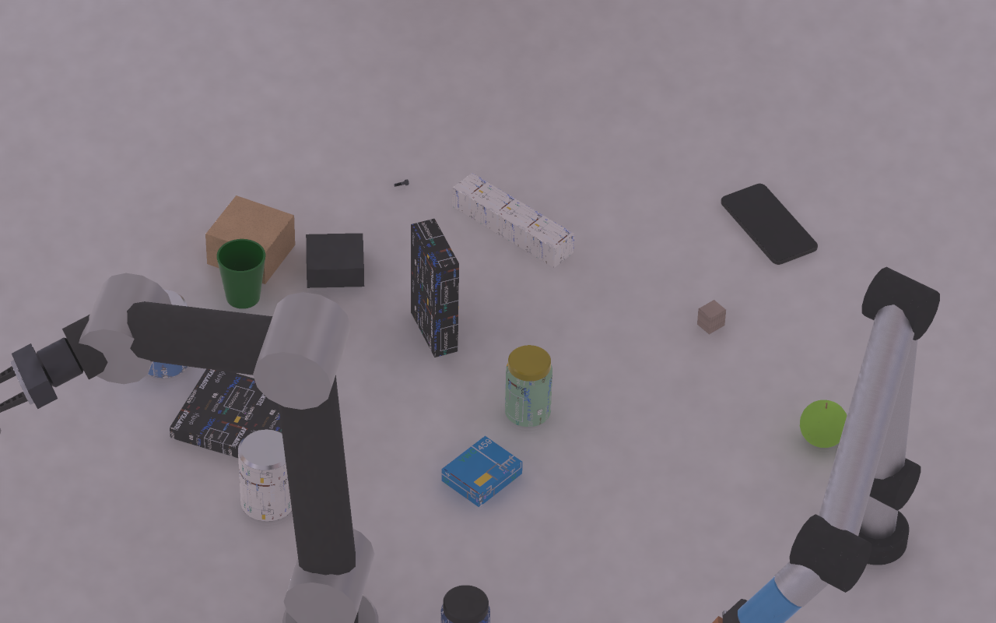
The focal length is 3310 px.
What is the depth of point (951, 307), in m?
4.771
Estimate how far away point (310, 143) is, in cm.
499.9
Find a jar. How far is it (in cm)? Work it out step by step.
Pixel: (528, 386)
Edges: (527, 426), (530, 345)
Size in the image = √((530 - 527)² + (426 - 345)²) = 81 px
Actual size ≈ 11.5 cm
Distance from the camera = focal length · actual size / size in the image = 3310 · 11.5 / 81 = 469.9 cm
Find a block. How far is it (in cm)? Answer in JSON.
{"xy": [711, 317], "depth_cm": 470.1}
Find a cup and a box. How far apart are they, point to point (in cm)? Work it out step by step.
Cup: pixel (241, 272), depth ≈ 467.8 cm
Box: pixel (254, 228), depth ≈ 477.4 cm
Gap across the image ≈ 6.5 cm
Depth gap = 477.4 - 467.8 = 9.6 cm
Distance = √(gap across the image² + depth gap²) = √(6.5² + 9.6²) = 11.6 cm
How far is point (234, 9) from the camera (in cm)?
522.3
